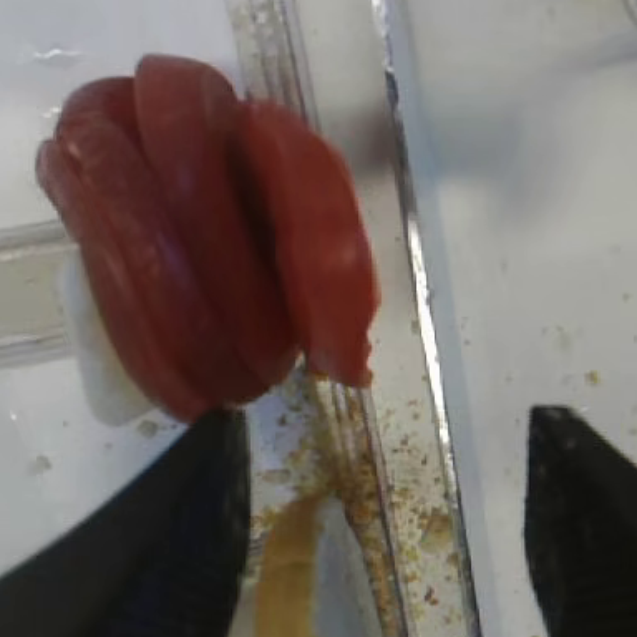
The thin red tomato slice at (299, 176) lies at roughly 15 centimetres from the camera.
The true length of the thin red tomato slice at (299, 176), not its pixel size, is 6 centimetres.
